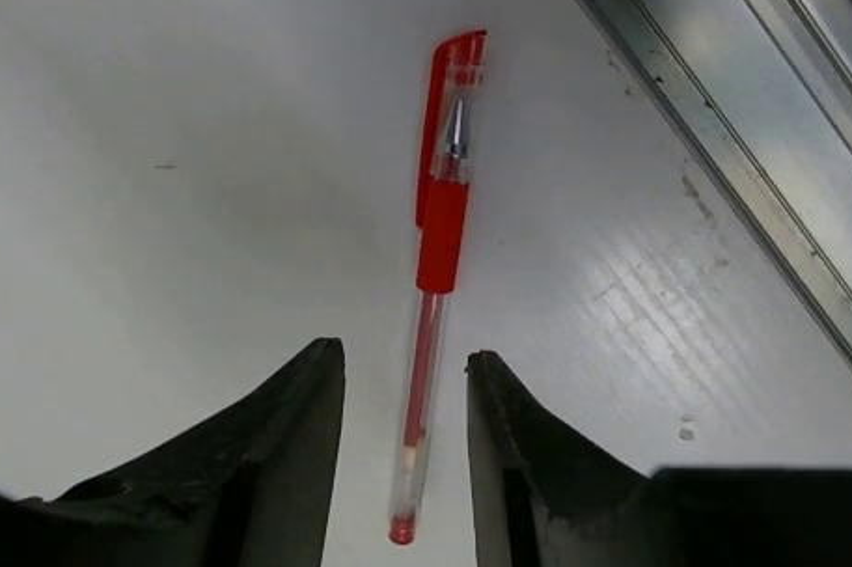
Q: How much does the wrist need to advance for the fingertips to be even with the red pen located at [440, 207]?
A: about 51 mm
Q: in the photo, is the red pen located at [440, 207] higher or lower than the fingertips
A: higher
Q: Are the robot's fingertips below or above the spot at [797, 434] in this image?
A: above
